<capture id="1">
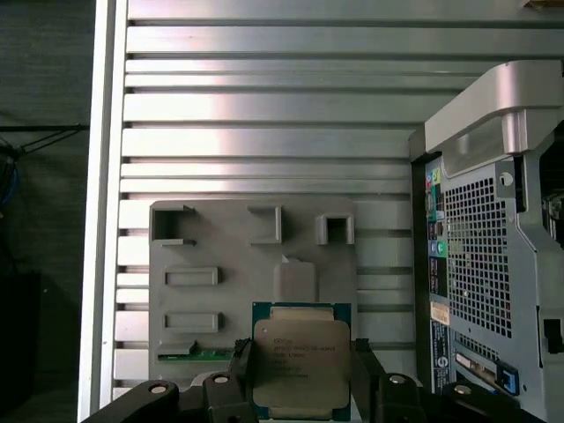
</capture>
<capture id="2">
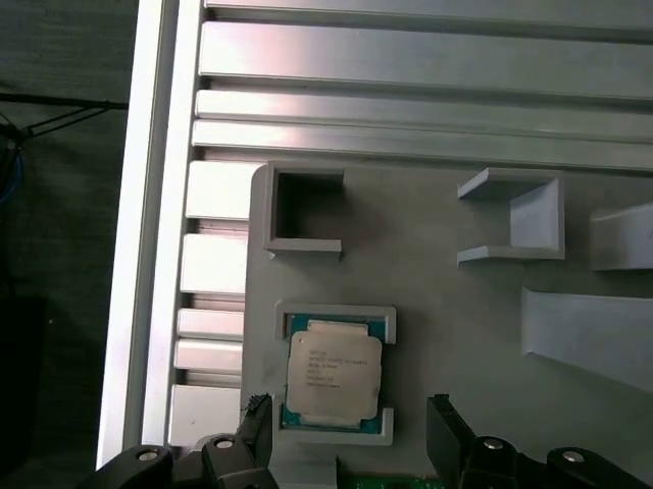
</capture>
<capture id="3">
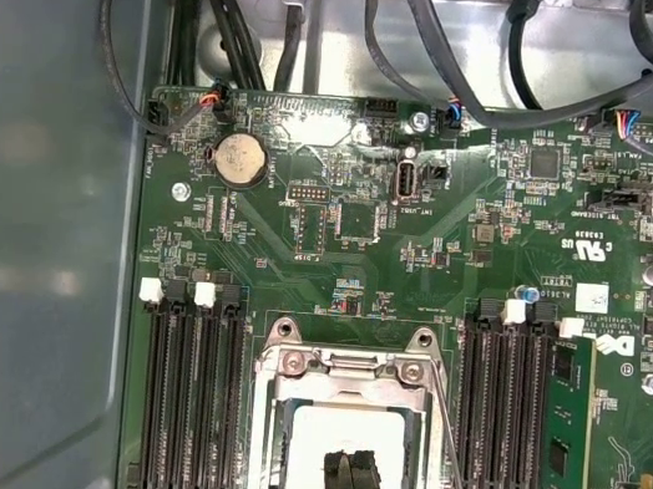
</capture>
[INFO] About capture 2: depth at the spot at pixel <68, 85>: 111.6 cm
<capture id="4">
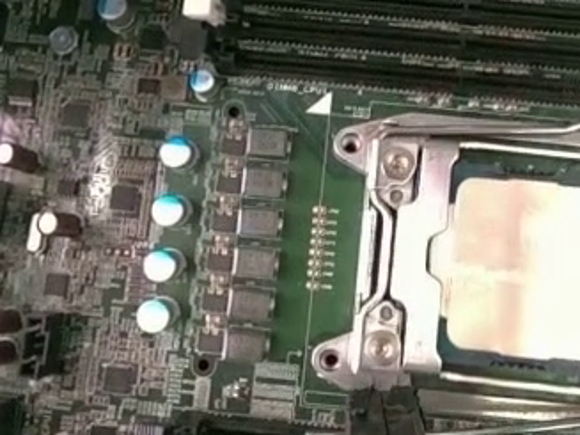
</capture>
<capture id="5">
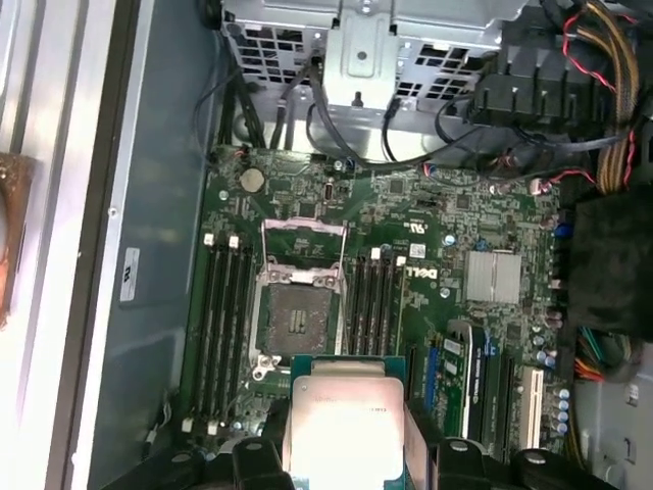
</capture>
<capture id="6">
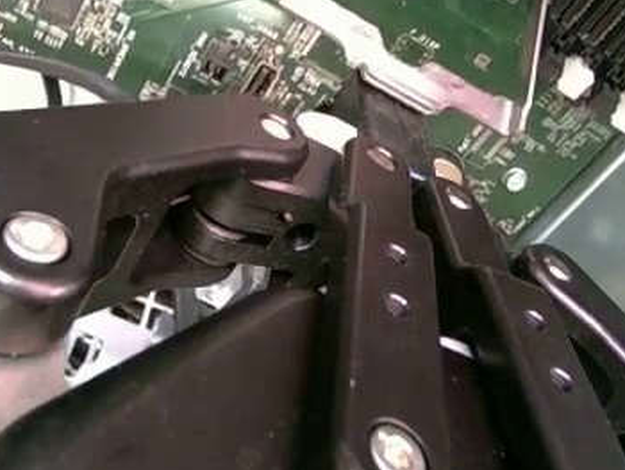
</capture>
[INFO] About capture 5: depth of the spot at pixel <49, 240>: 35.8 cm
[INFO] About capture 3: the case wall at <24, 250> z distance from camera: 13.0 cm
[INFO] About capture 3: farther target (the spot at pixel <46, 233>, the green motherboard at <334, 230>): the green motherboard at <334, 230>
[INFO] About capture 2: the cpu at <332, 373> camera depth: 18.8 cm
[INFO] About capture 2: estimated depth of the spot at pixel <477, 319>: 20.5 cm
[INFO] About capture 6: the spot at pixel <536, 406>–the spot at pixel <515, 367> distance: 0.7 cm
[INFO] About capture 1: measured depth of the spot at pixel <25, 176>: 123.9 cm
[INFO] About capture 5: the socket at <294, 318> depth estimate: 33.6 cm
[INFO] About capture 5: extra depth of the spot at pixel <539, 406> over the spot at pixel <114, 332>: 10.2 cm
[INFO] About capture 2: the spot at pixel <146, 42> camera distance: 22.3 cm
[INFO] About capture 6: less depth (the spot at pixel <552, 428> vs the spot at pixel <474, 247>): the spot at pixel <552, 428>
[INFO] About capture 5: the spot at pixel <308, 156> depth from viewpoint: 34.8 cm
